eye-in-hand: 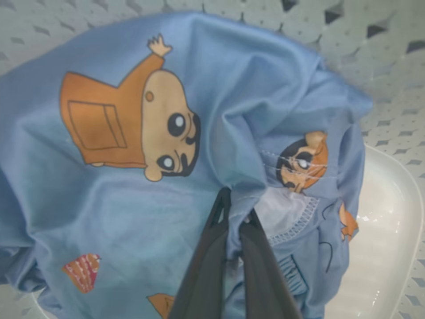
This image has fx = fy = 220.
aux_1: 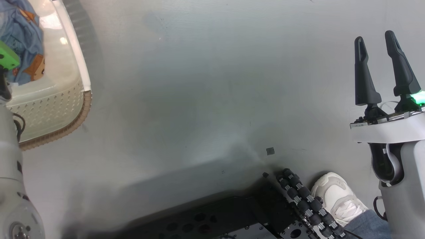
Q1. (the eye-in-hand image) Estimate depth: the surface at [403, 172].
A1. about 121 millimetres

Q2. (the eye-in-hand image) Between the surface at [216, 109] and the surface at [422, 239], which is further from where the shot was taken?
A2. the surface at [422, 239]

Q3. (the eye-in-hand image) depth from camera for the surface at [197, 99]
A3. about 89 millimetres

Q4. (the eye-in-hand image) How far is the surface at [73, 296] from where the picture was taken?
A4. about 108 millimetres

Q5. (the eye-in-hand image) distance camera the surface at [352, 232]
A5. about 116 millimetres

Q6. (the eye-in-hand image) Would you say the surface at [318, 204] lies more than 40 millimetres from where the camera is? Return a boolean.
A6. true

